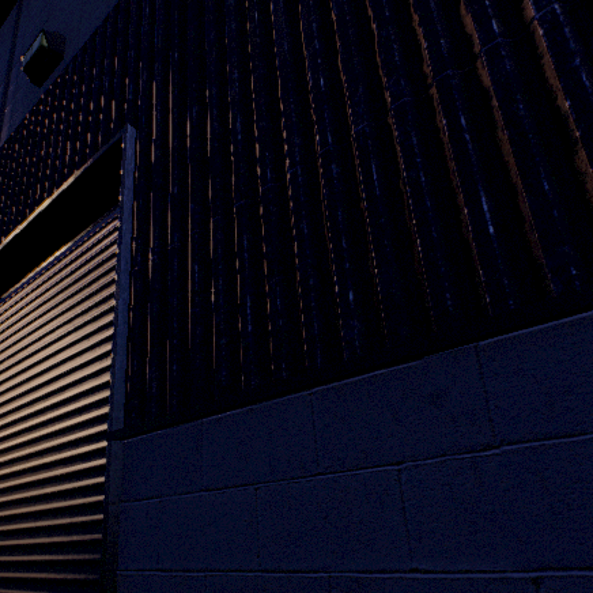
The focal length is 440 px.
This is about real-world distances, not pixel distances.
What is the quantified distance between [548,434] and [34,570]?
3.30m

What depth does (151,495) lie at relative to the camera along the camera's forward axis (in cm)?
193

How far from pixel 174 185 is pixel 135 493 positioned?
161cm

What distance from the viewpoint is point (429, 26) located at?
1.66m

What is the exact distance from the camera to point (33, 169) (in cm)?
422

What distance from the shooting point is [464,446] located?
1127mm

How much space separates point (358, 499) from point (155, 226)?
1882mm

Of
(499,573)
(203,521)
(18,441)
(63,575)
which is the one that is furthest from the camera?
(18,441)

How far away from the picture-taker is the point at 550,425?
1011 millimetres

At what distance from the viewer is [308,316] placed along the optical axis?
163 cm

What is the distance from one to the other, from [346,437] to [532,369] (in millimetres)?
607

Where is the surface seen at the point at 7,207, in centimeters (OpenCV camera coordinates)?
(-269, -79, 444)

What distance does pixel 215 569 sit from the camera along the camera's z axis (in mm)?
1567

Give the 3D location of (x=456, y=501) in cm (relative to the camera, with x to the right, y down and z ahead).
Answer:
(44, 56, 110)

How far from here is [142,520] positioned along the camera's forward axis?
6.31ft

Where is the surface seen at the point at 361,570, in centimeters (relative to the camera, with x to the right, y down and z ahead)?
(19, 82, 121)

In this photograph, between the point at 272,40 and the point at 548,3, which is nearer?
the point at 548,3

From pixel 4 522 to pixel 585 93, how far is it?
4264 millimetres

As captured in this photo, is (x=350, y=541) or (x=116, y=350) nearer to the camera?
(x=350, y=541)

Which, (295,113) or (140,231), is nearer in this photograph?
(295,113)

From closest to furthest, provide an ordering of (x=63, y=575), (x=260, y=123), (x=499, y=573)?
(x=499, y=573) < (x=260, y=123) < (x=63, y=575)

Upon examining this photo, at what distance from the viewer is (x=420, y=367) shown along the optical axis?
128 cm

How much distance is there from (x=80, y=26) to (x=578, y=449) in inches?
199
